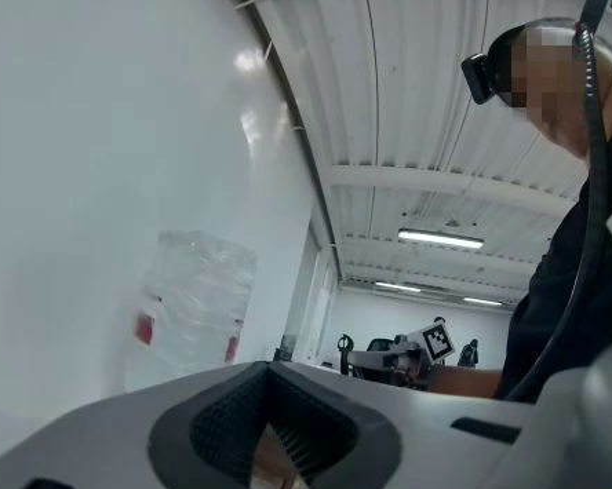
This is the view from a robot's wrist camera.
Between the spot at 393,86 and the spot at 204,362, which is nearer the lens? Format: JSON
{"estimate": "spot at 204,362"}

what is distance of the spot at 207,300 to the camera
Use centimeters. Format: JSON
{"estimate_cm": 37.0}

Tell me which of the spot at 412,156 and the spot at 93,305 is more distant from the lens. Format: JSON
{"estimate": "spot at 412,156"}

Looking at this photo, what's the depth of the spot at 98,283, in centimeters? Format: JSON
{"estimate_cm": 41.6}

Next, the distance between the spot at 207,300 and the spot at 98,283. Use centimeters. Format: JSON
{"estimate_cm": 40.5}

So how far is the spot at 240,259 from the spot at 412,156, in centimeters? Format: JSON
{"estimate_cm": 224.2}

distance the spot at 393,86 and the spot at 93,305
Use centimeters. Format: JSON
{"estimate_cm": 218.7}

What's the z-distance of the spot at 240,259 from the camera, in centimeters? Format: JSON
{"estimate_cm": 44.0}

